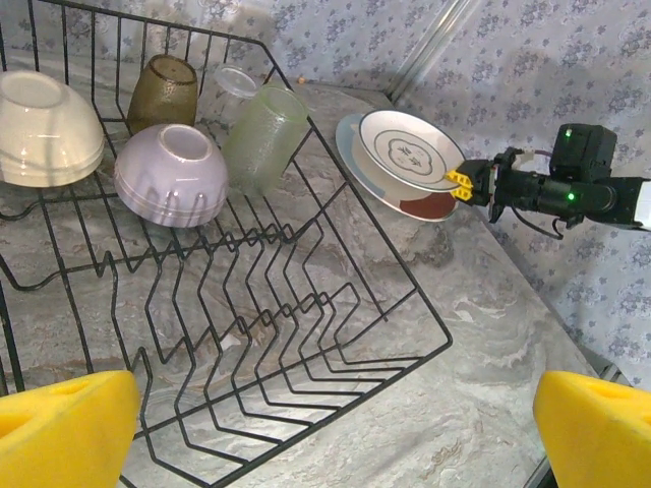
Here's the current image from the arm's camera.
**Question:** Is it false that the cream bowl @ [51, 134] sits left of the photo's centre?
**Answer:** no

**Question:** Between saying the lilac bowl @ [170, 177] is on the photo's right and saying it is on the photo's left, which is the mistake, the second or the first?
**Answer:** the first

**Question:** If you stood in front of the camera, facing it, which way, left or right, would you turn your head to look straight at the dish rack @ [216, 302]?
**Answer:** right

